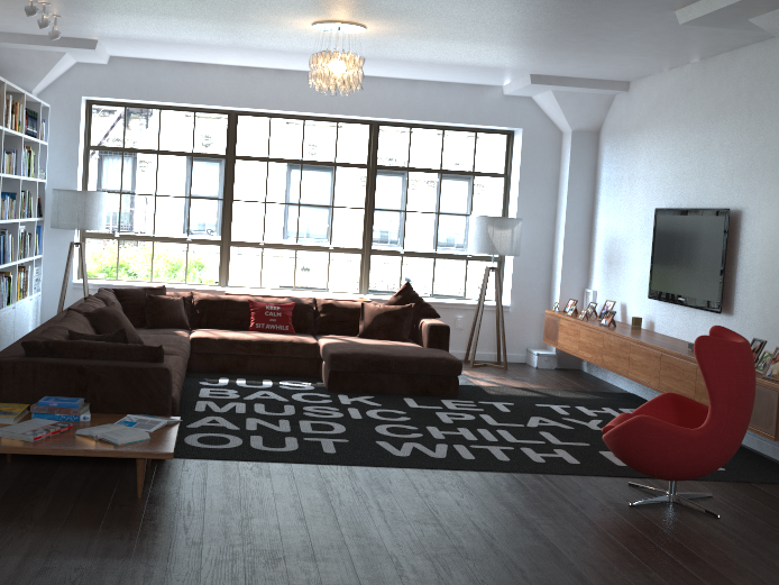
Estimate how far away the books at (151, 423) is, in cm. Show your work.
Edges: (119, 419), (178, 422)
Physical size: about 33.0 cm
Size in the image = sqrt((178 - 119)^2 + (422 - 419)^2) = 59 px
Focal length: about 1000 px
Distance from the camera = focal length * physical size / size in the image = 1000 * 33.0 / 59 = 559.3 cm
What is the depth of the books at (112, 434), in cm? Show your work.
Edges: (75, 433), (150, 437)
Physical size: about 39.4 cm
Size in the image = sqrt((150 - 75)^2 + (437 - 433)^2) = 75 px
Distance from the camera = focal length * physical size / size in the image = 1000 * 39.4 / 75 = 525.3 cm
